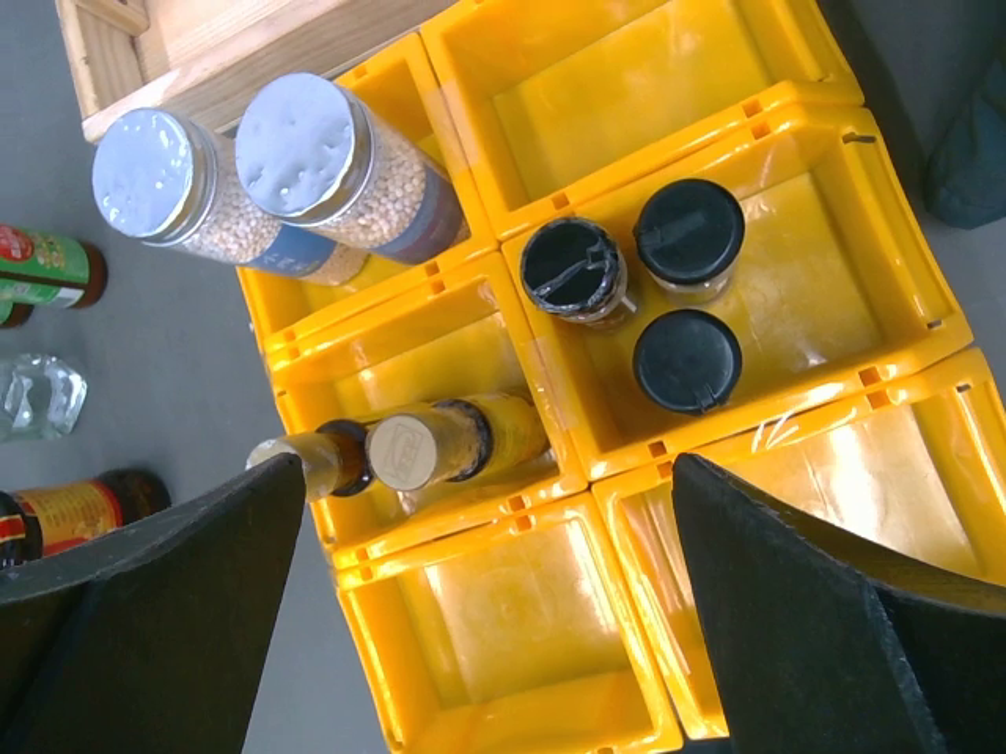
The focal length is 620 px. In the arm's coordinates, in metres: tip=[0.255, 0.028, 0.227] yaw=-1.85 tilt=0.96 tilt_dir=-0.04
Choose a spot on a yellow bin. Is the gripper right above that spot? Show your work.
Yellow bin: pixel (497, 632)
Where the gripper would land: (587, 442)
Gap right in the picture ≈ -0.069 m
Gap up in the picture ≈ -0.120 m
Picture right, in the arm's axes = (cos(yaw), sin(yaw)) = (cos(-1.85), sin(-1.85)) = (-0.276, -0.961)
Picture up, in the arm's axes = (-sin(yaw), cos(yaw)) = (0.961, -0.276)
Move = gap right · picture right + gap up · picture up = -0.069 · (-0.276, -0.961) + (-0.120) · (0.961, -0.276) = (-0.096, 0.099) m
Target = tip + move = (0.255, 0.028) + (-0.096, 0.099) = (0.159, 0.127) m
Length of the move = √((-0.096)² + 0.099²) = 0.138 m
Lined up (within 0.02 m)? 0.138 ≥ 0.02, so no
